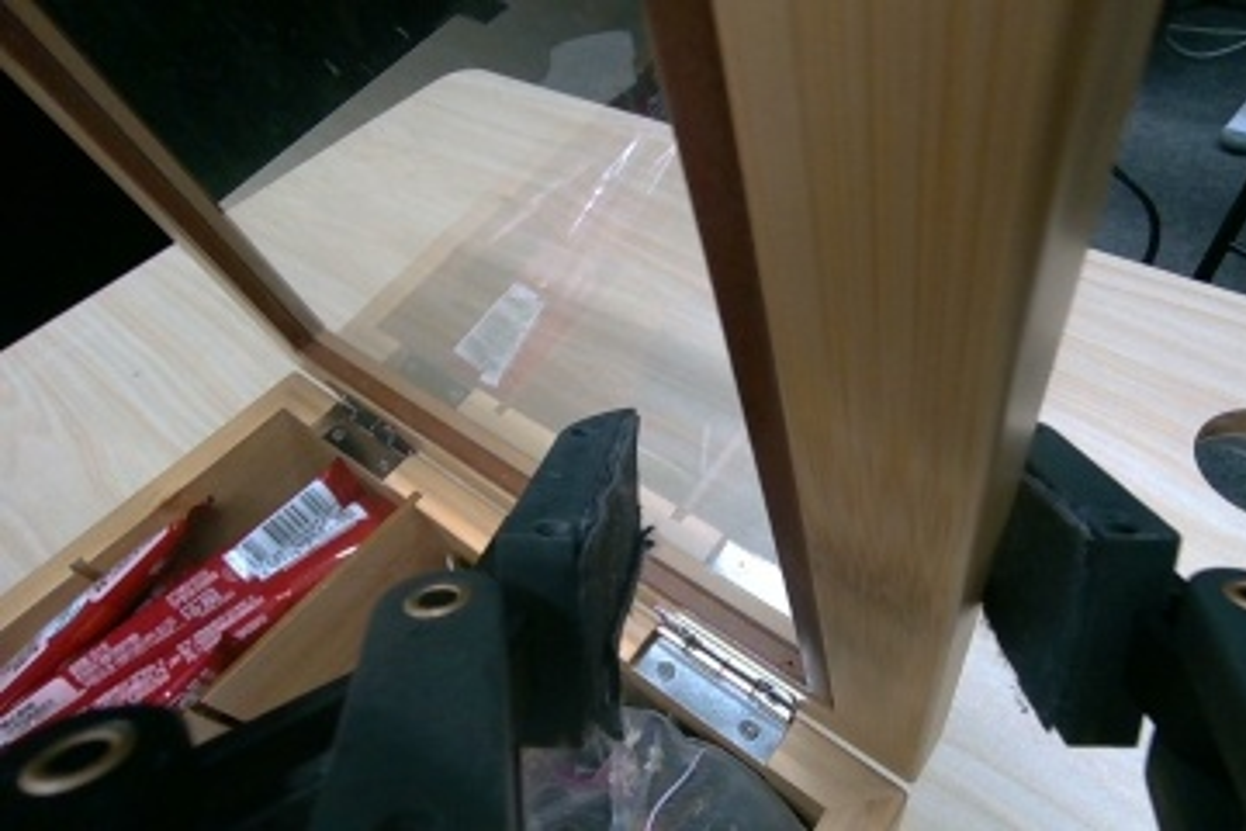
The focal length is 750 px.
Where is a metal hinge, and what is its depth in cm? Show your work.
Position in the image: (690, 666)
Endpoints: (652, 639), (782, 730)
Span in the image = √((782 - 652)² + (730 - 639)²) = 159 px
Physical span ≈ 3.7 cm
Distance = focal length × physical span / span in the image = 750 × 3.7 / 159 = 17.5 cm
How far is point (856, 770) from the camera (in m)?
0.155
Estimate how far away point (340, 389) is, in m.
0.241
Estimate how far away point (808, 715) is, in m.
0.163
